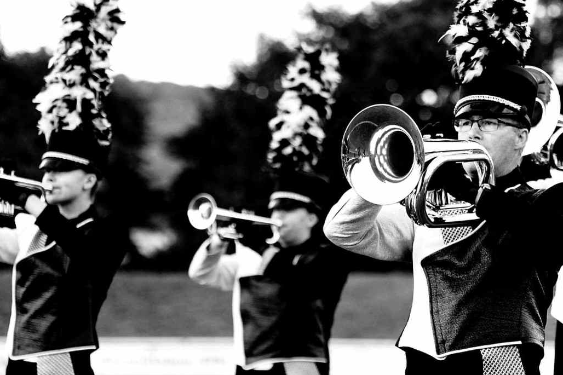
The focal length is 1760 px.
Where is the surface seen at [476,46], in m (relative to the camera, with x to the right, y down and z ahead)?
(0.79, -0.57, 7.08)

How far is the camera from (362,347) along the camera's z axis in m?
23.7

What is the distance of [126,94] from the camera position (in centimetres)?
6615

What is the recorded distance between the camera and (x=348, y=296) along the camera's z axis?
38853 millimetres

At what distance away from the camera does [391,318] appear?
3628cm

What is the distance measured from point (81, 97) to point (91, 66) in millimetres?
232

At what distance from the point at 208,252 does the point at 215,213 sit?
267 millimetres

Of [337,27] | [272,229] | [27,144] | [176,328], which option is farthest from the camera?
[337,27]

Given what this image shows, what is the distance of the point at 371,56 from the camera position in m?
64.5

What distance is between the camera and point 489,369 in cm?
627

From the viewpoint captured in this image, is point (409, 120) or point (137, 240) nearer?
point (409, 120)

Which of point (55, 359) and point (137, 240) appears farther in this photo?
point (137, 240)

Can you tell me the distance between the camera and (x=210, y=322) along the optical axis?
1388 inches

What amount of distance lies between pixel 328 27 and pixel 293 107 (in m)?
55.6

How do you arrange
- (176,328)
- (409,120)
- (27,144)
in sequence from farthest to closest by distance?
(27,144) → (176,328) → (409,120)

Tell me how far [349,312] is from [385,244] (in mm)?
29791

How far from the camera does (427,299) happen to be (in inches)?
252

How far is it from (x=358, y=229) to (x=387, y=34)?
58.1 m

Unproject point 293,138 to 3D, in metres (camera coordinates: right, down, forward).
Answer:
(0.09, -0.36, 13.14)

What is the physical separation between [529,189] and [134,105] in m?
59.5

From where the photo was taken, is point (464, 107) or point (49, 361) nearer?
point (464, 107)

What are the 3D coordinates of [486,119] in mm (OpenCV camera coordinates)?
(802, -268, 6871)

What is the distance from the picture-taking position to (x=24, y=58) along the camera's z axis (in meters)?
49.6
